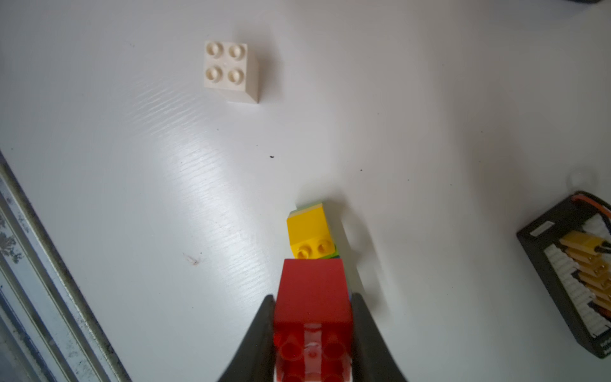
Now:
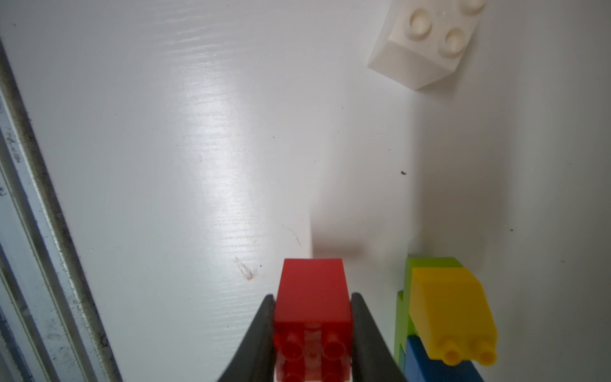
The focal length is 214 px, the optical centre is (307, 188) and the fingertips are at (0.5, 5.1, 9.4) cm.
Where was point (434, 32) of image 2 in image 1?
[224, 76]
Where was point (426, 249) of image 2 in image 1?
[305, 198]
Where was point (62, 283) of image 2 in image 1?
[70, 310]
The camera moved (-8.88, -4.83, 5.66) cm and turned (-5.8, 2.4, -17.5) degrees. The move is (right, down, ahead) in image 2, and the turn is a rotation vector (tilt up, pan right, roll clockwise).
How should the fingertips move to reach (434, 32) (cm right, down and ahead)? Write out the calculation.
In image 1: (224, 76)
Lens distortion: small
With the camera's turn undone = (224, 76) rotated by (5.8, -2.4, 17.5) degrees = (252, 22)
Parallax in x = 252 − 434 = -182 px
Pixels from centre = 252 − 307 = -55 px
Depth = (focal length × move right − pixels from centre × move ahead) ÷ parallax = (214 × (-8.88) − (-55) × 5.66) ÷ (-182) = (-1900.32 − (-311.3)) ÷ (-182) = -1589.02 ÷ (-182) = 8.7 cm
Right of the camera ≈ 5.2 cm
Down from the camera ≈ -5.9 cm
From the fingertips = (right, down, depth) − fingertips = (5.2, -5.9, 8.7) − (0.5, 5.1, 9.4) = (4.7, -11.0, -0.7) cm
Between the fingers? no
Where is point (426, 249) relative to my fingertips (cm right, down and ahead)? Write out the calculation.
In image 1: (305, 198)
Lens distortion: small
With the camera's turn undone = (305, 198) rotated by (5.8, -2.4, 17.5) degrees = (297, 174)
Parallax in x = 297 − 426 = -129 px
Pixels from centre = 297 − 307 = -10 px
Depth = (focal length × move right − pixels from centre × move ahead) ÷ parallax = (214 × (-8.88) − (-10) × 5.66) ÷ (-129) = (-1900.32 − (-56.6)) ÷ (-129) = -1843.72 ÷ (-129) = 14.3 cm
Right of the camera ≈ 8.0 cm
Down from the camera ≈ 3.8 cm
From the fingertips = (right, down, depth) − fingertips = (8.0, 3.8, 14.3) − (0.5, 5.1, 9.4) = (7.5, -1.3, 4.9) cm
Between the fingers? no
